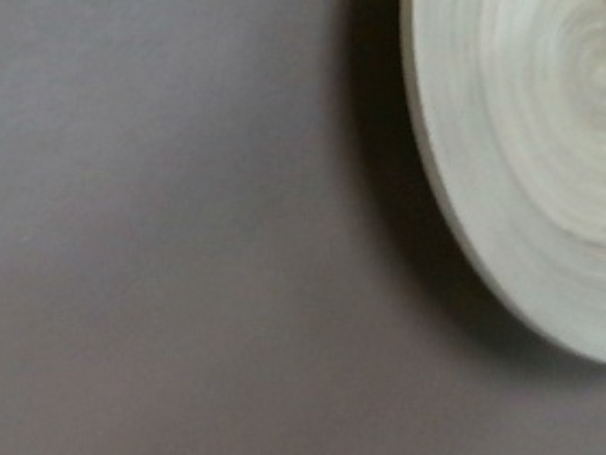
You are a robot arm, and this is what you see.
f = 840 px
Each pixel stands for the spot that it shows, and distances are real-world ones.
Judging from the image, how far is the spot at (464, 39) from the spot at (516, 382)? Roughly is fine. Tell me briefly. The distance is about 17 centimetres.
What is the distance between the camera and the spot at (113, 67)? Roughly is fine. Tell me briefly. The spot at (113, 67) sits about 32 centimetres away.
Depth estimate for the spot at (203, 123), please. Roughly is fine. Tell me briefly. I'd estimate 34 centimetres.
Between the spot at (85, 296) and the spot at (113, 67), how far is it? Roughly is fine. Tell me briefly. About 9 centimetres apart.
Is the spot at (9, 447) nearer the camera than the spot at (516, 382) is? Yes.
